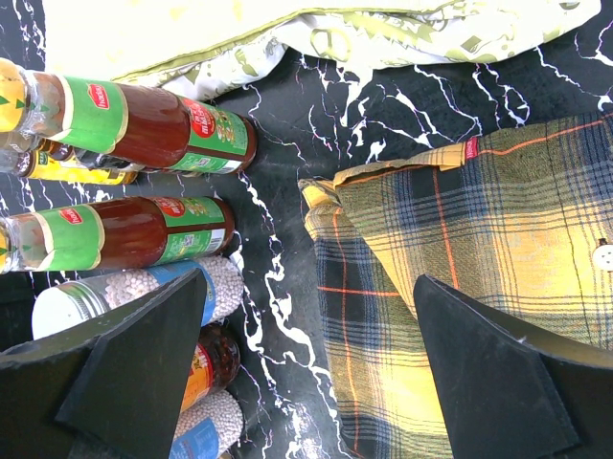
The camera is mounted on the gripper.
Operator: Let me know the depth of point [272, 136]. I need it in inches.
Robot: ~12.5 in
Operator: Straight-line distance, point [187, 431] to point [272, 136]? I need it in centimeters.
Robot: ~25.5 cm
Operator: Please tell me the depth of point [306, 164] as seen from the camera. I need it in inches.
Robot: ~12.0 in
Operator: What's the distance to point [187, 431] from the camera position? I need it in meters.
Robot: ~0.304 m
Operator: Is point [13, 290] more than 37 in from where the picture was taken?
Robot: Nope
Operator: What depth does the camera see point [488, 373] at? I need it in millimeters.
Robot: ~88 mm
